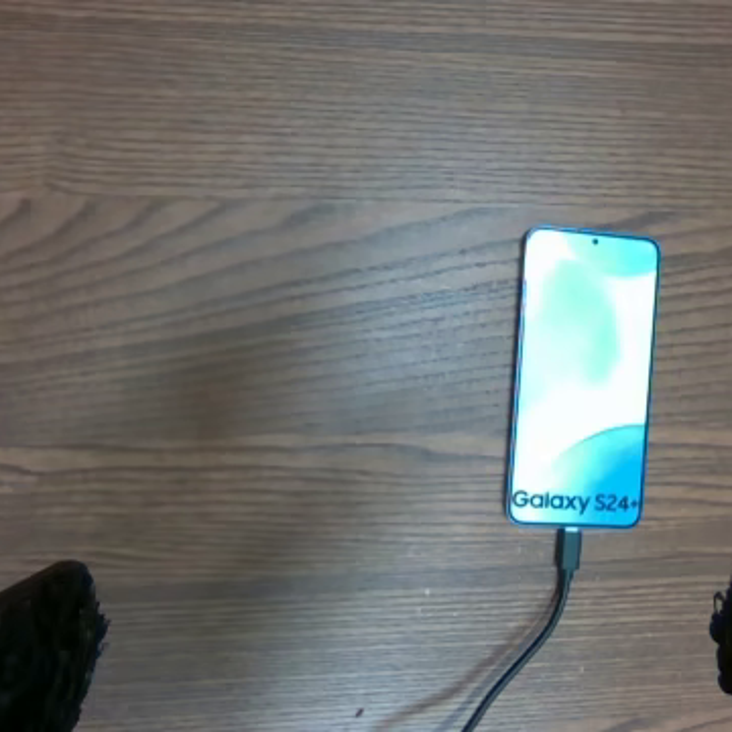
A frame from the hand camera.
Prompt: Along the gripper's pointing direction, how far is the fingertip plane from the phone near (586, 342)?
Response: approx. 9.9 inches

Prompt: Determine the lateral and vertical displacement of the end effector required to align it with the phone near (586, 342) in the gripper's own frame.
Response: 3.4 inches right, 2.8 inches down

